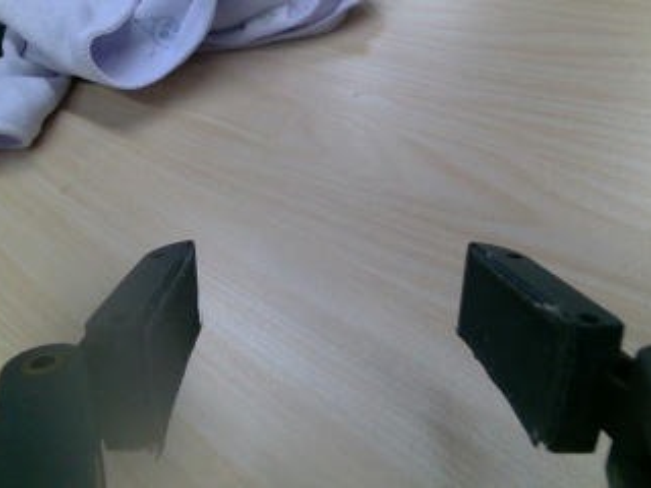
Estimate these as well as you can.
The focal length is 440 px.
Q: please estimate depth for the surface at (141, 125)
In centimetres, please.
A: The surface at (141, 125) sits about 26.1 centimetres away.
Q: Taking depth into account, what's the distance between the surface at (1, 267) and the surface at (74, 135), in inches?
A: About 3.9 inches apart.
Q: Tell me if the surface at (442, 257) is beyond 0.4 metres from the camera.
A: No.
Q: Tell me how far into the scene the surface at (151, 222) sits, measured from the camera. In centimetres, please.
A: It's about 21.2 centimetres away.
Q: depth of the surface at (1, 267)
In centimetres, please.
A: Depth: 21.0 centimetres.
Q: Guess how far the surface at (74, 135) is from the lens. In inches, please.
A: About 10.5 inches.
